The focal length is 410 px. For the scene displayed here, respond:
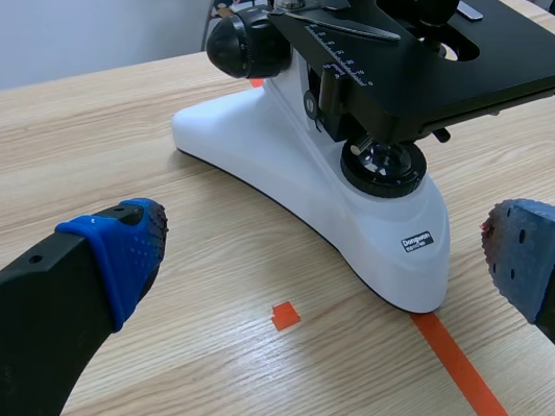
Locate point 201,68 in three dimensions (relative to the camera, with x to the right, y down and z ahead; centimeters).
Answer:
(-9.7, -17.9, 53.4)

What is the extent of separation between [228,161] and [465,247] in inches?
9.03

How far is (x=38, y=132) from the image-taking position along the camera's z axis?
17.50 inches

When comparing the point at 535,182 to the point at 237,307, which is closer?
the point at 237,307

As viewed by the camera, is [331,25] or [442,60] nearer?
[442,60]

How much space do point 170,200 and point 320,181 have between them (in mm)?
149

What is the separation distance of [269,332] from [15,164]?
30.7cm

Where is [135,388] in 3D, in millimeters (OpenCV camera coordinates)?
(-97, 124, 279)

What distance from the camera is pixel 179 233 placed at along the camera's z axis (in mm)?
365

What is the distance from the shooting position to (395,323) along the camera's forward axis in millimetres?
314

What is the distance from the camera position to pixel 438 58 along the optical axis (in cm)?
21.6

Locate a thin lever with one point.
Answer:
(438, 132)

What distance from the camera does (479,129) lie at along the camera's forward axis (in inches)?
18.58

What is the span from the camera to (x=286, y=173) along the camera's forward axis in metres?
0.34

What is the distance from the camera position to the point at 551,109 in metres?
0.50

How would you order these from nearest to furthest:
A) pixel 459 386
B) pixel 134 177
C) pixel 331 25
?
pixel 331 25, pixel 459 386, pixel 134 177

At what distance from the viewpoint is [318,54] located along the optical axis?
23.0 centimetres

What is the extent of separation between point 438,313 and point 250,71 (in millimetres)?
244
